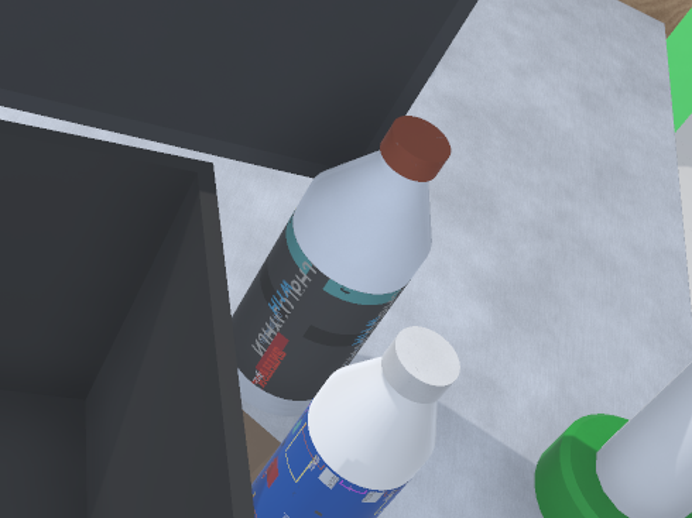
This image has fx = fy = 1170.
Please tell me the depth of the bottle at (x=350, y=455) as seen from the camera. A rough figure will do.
50 centimetres
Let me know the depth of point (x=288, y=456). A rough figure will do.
53 centimetres
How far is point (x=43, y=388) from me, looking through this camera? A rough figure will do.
57 centimetres
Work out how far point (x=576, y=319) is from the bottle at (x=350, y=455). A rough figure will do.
34 centimetres
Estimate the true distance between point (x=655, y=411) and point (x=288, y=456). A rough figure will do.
21 centimetres
